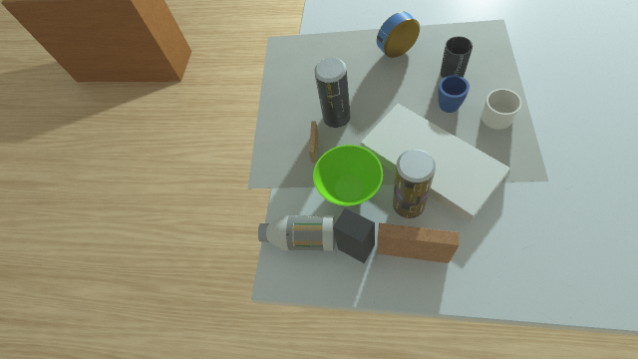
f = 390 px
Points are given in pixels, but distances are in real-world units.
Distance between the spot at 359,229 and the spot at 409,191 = 9.0 cm
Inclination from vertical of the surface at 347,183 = 90°
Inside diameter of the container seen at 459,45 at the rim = 4.4 cm
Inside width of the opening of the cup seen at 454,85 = 4.2 cm
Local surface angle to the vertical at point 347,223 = 90°
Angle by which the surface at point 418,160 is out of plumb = 90°
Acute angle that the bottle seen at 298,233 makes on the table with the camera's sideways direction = 3°
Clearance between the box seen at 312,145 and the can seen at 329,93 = 2.2 cm
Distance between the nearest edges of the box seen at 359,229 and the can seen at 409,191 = 6.4 cm
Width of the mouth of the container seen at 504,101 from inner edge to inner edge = 5.1 cm
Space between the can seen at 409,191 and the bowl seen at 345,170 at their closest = 2.0 cm
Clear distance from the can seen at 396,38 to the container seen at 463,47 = 7.2 cm
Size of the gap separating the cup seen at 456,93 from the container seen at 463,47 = 3.1 cm
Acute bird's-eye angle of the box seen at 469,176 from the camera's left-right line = 42°
